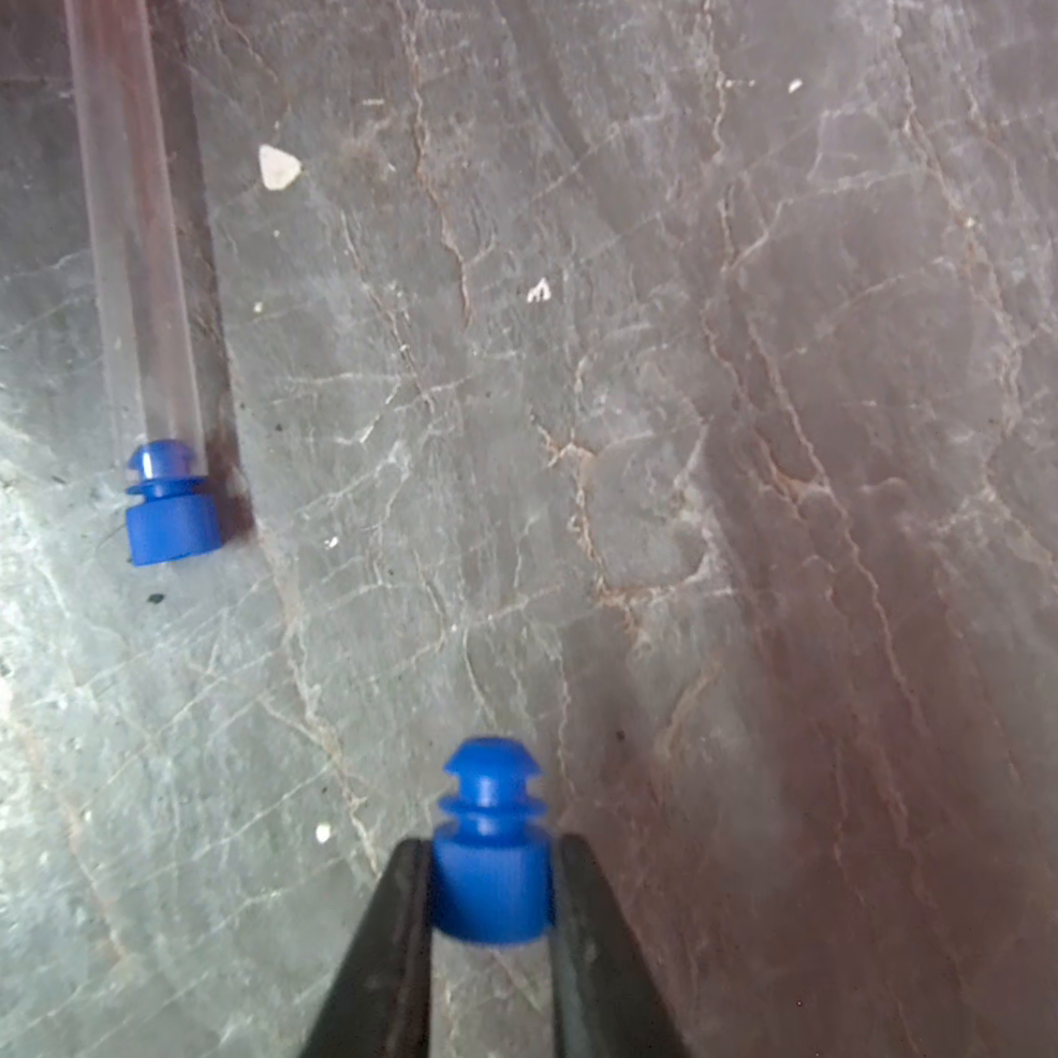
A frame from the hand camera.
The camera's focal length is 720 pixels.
**The test tube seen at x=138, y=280 stays put; if you carried the blue stopper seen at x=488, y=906 there, would you move it right or left across the image?**
left

**Which way, up or down in the image, would the test tube have to slide to end up at the blue stopper?**
down

**Is the test tube a place that the blue stopper reaches by moving closer to the camera or farther from the camera?**
farther

